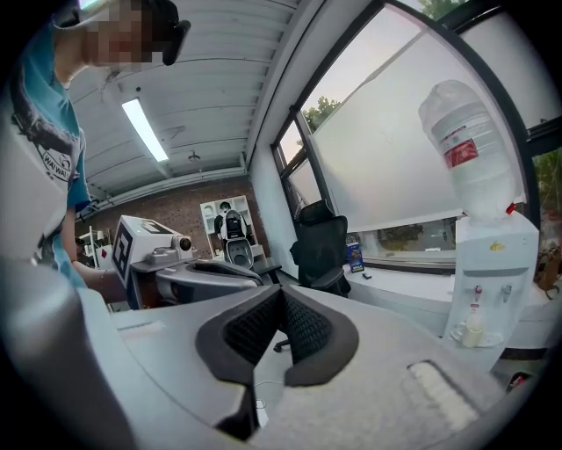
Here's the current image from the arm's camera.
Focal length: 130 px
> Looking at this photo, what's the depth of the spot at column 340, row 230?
0.95 m, roughly.
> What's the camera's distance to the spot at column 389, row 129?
Close to 0.72 m.
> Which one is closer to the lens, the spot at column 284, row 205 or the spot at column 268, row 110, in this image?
The spot at column 268, row 110 is in front.
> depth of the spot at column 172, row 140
1.66 m or so.
